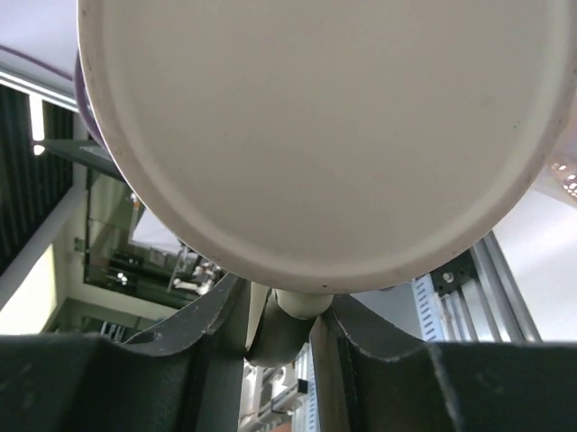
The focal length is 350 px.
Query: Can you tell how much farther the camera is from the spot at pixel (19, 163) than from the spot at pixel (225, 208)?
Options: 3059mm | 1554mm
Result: 3059mm
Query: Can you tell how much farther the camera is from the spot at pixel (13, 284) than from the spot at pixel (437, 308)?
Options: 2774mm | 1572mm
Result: 2774mm
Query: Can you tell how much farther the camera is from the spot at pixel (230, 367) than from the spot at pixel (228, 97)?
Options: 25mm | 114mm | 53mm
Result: 25mm
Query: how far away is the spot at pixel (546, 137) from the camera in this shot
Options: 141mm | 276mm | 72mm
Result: 72mm
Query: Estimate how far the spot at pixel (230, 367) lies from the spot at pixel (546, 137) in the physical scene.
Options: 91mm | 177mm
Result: 91mm
